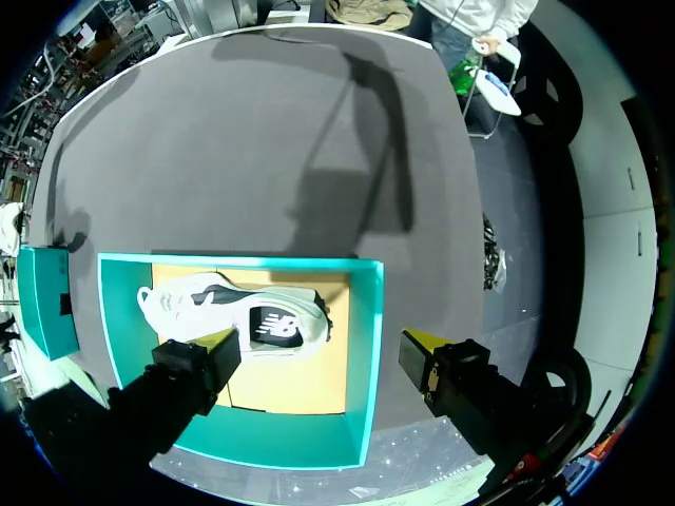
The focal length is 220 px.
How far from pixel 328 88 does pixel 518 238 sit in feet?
5.800

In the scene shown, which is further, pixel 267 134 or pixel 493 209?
pixel 493 209

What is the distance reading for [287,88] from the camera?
35.0cm

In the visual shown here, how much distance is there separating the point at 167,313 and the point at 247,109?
381 millimetres

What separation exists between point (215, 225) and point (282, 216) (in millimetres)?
114

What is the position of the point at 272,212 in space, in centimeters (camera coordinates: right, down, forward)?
(-9.1, -6.3, 34.2)

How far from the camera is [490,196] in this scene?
1.274m

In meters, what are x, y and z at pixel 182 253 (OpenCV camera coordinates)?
(-0.253, 0.002, 0.324)

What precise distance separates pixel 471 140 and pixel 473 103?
49.2 centimetres

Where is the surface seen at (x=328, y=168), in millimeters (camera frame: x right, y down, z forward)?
(-3, -140, 352)

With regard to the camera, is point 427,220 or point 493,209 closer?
point 427,220

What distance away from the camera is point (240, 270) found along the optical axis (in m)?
0.329

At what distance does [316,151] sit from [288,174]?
0.064 m

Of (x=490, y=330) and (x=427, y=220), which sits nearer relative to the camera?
(x=427, y=220)

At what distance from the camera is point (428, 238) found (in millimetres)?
365

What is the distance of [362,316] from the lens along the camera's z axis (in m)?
0.265

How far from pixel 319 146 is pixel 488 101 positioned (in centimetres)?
124.3

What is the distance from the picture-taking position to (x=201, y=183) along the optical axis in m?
0.331

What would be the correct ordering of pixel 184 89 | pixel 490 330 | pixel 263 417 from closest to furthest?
pixel 263 417 < pixel 184 89 < pixel 490 330

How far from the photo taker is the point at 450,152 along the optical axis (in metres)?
0.378

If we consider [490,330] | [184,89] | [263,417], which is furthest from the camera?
[490,330]

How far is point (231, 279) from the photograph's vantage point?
1.075ft

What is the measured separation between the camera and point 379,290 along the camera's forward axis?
8.38 inches
